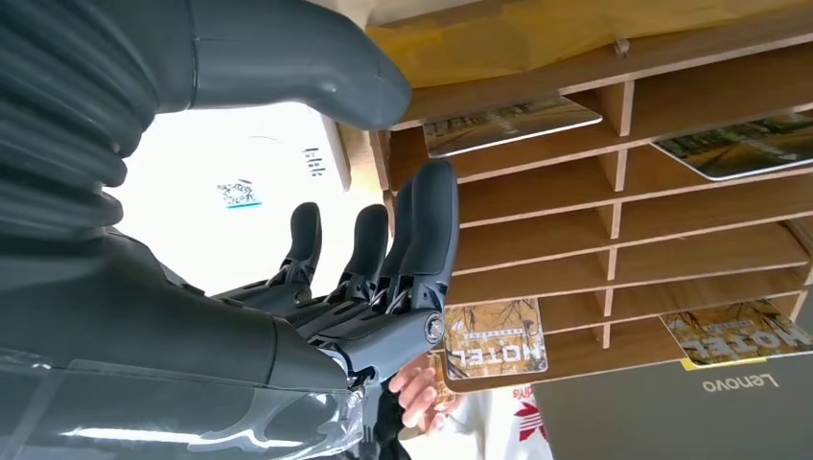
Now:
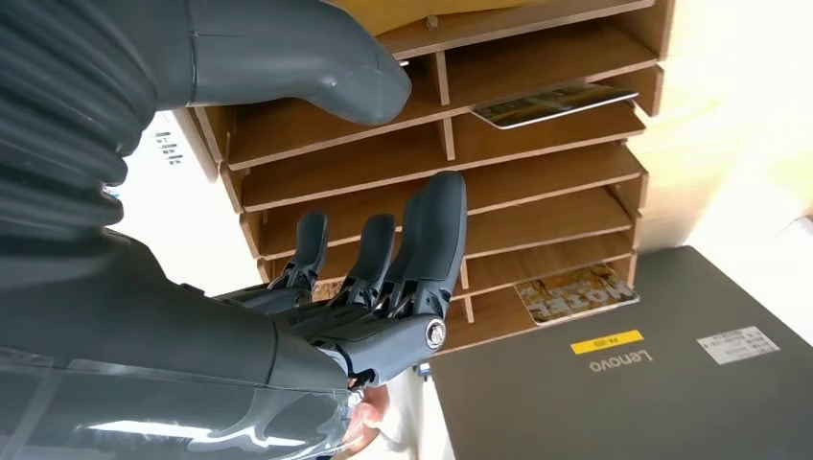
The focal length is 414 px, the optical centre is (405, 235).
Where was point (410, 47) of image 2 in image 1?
[597, 76]
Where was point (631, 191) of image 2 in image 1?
[811, 227]
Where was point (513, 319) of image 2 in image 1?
[653, 348]
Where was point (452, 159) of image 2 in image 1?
[619, 190]
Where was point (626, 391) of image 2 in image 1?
[748, 418]
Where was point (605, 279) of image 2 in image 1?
[772, 319]
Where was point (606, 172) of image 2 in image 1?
[785, 208]
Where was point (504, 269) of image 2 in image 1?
[650, 299]
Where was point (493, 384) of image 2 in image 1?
[594, 394]
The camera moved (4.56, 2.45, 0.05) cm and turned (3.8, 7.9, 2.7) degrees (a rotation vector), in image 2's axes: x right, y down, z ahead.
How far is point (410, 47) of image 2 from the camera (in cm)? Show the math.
In image 1: (597, 76)
Lens distortion: small
Corrected for the turn = (597, 76) rotated by (-3.8, -7.9, -2.7) degrees = (522, 107)
Shift in x = 522 − 410 = 112 px
Pixels from centre = 522 − 405 = 117 px
Depth = (focal length × move right − pixels from centre × move ahead) ÷ shift = (414 × 4.56 − 117 × 0.05) ÷ 112 = (1887.84 − 5.85) ÷ 112 = 1881.99 ÷ 112 = 16.8 cm
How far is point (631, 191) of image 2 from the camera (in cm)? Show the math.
In image 1: (811, 227)
Lens distortion: small
Corrected for the turn = (811, 227) rotated by (-3.8, -7.9, -2.7) degrees = (712, 238)
Shift in x = 712 − 631 = 81 px
Pixels from centre = 712 − 405 = 307 px
Depth = (focal length × move right − pixels from centre × move ahead) ÷ shift = (414 × 4.56 − 307 × 0.05) ÷ 81 = (1887.84 − 15.35) ÷ 81 = 1872.49 ÷ 81 = 23.1 cm
